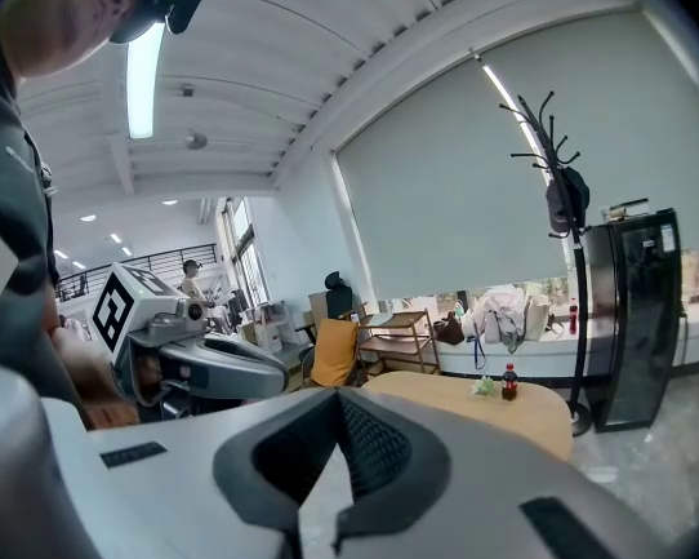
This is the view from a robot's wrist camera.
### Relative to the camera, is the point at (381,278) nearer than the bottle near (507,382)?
no

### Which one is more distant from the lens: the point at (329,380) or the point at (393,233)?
The point at (393,233), by depth.

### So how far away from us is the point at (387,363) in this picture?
Maybe 6.3 feet.

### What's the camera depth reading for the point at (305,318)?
Approximately 8.8 feet.

